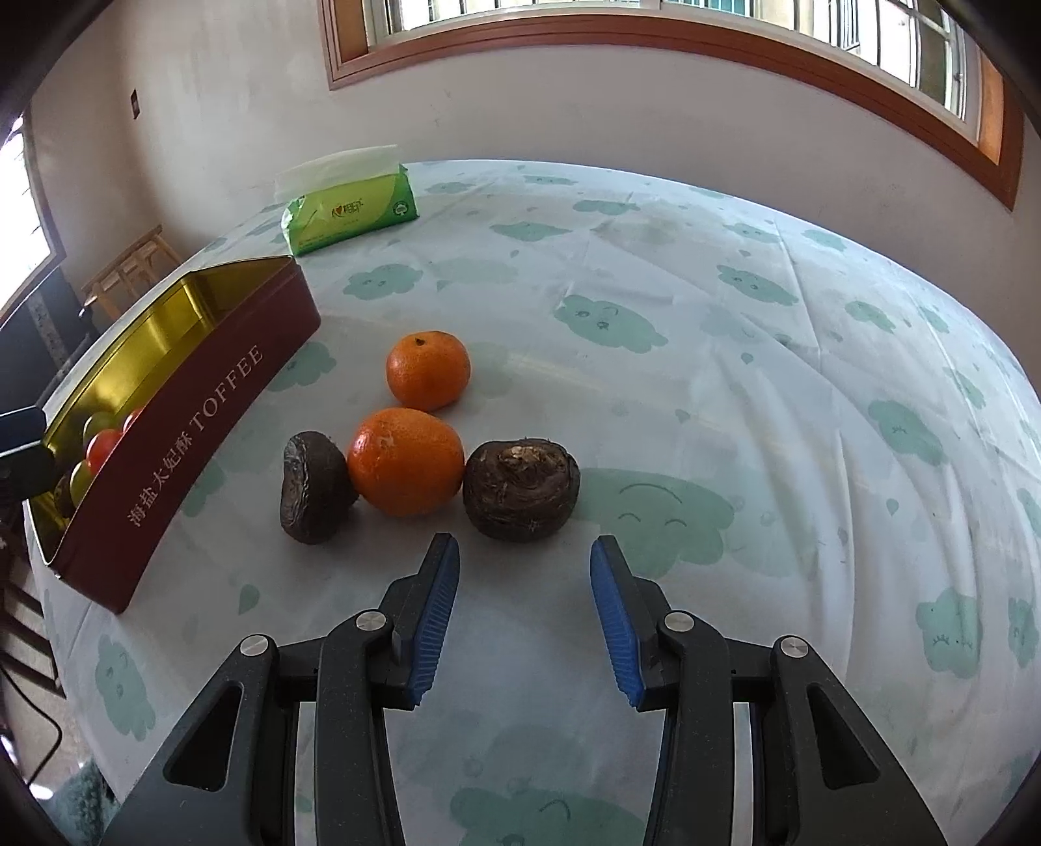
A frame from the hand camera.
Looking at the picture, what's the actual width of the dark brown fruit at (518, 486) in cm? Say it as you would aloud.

four centimetres

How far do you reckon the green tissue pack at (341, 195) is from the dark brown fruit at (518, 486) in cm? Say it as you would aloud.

thirty-five centimetres

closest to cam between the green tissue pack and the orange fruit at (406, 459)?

the orange fruit

